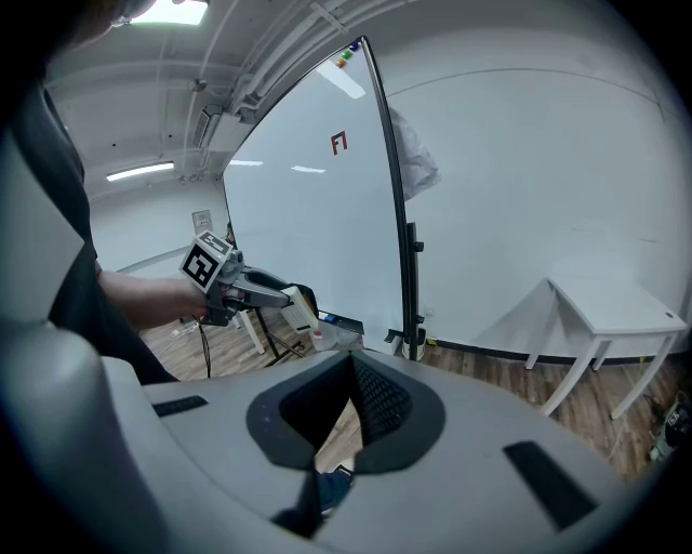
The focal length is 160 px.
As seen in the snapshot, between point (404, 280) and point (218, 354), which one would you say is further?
point (218, 354)

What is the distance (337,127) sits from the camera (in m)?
0.362

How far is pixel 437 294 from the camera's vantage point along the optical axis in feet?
4.150

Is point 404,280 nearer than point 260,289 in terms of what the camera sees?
No

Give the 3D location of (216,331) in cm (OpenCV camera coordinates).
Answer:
(-226.6, 97.1, 227.9)

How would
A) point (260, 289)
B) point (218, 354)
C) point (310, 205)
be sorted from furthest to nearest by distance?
point (218, 354) > point (310, 205) > point (260, 289)

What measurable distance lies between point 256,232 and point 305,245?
16.76 inches

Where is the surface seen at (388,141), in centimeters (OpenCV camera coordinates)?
(9.2, -31.0, 31.0)

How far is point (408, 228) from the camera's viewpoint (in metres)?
0.353

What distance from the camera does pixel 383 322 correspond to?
1.621ft

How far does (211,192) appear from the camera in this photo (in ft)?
10.945

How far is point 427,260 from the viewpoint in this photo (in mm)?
1220

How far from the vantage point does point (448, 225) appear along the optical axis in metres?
1.039

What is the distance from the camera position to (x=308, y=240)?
1.911 ft

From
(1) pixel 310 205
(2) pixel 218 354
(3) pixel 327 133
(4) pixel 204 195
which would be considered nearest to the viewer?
(3) pixel 327 133

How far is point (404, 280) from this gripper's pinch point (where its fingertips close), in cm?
34.1

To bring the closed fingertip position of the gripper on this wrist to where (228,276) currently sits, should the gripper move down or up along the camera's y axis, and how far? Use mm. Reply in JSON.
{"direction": "up", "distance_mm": 51}

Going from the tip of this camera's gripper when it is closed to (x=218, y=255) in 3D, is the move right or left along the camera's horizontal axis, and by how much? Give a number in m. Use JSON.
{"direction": "left", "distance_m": 0.190}

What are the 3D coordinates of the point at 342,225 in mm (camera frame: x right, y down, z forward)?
(-19, -147, 471)

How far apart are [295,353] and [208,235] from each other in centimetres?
108.5

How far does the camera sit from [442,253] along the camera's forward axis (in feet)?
3.716

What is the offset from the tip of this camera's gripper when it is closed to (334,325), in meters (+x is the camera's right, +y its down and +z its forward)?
(-0.046, 0.135, 0.491)

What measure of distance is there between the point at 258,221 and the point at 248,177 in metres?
0.251

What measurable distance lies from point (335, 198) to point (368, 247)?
0.569ft

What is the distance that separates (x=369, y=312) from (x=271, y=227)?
580 millimetres

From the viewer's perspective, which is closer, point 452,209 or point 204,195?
point 452,209

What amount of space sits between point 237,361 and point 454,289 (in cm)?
242.4
